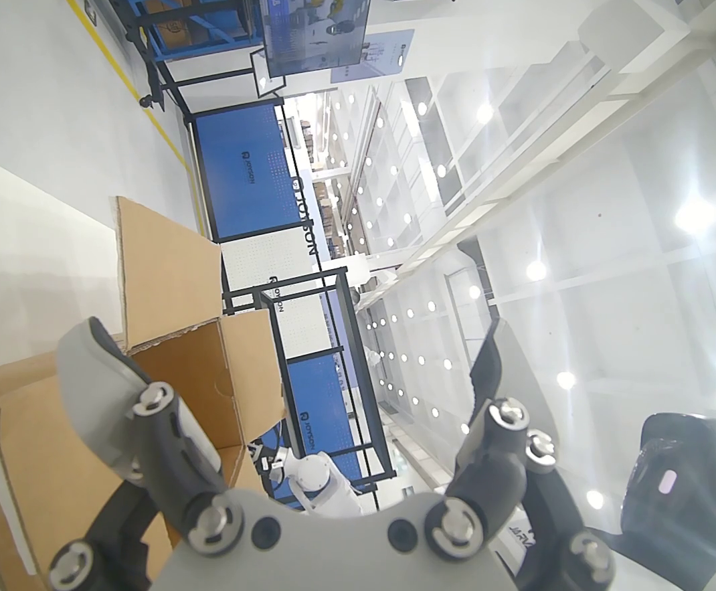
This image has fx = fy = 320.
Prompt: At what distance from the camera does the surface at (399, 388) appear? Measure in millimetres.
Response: about 6821 mm

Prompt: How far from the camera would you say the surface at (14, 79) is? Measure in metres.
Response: about 1.019 m

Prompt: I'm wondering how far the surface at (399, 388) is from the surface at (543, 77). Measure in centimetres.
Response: about 563.2 cm

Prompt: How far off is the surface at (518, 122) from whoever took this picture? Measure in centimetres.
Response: about 443.6 cm

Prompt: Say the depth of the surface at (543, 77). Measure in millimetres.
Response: about 4111 mm

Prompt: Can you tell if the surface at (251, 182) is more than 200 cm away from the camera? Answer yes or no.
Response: yes

